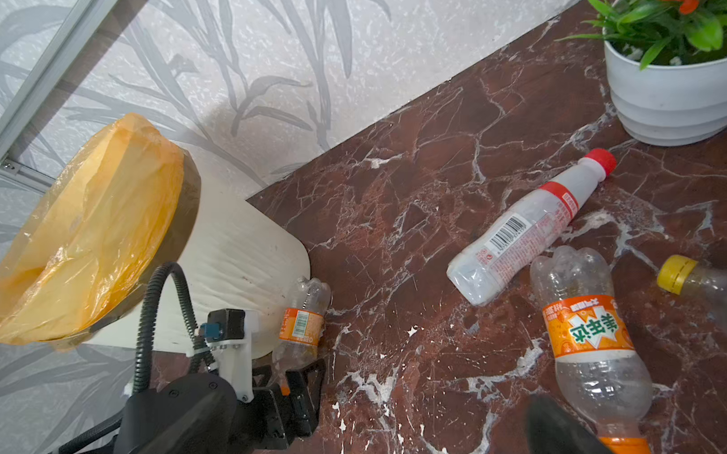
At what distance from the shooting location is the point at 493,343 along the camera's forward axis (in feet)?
1.054

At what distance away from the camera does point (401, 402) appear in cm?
35.0

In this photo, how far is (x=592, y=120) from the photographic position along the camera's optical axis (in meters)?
0.363

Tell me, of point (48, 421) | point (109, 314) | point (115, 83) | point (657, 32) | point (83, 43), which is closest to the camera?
point (657, 32)

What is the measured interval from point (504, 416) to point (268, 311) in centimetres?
32.8

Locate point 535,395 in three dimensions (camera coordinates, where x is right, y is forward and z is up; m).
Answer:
(0.166, 0.282, -0.152)

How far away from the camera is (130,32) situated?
504mm

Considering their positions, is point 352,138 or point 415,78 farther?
point 352,138

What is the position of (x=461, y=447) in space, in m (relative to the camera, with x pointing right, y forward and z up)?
(0.099, 0.298, -0.208)

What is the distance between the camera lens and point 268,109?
2.025 ft

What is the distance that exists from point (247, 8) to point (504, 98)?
413mm

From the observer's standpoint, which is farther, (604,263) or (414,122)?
(414,122)

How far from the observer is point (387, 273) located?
0.438m

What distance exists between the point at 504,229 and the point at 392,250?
178mm

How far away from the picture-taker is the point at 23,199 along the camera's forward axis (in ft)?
2.331

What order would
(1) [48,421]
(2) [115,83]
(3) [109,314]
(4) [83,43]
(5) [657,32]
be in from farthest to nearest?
(1) [48,421]
(2) [115,83]
(4) [83,43]
(3) [109,314]
(5) [657,32]

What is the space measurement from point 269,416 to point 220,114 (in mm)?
534

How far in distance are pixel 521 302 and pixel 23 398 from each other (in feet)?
3.065

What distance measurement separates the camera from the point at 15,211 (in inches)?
27.33

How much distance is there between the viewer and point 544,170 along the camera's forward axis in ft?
1.217

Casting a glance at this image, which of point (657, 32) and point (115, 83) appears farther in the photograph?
point (115, 83)

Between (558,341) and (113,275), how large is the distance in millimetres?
411

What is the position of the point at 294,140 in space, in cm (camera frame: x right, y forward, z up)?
(-15.2, 67.5, 17.5)
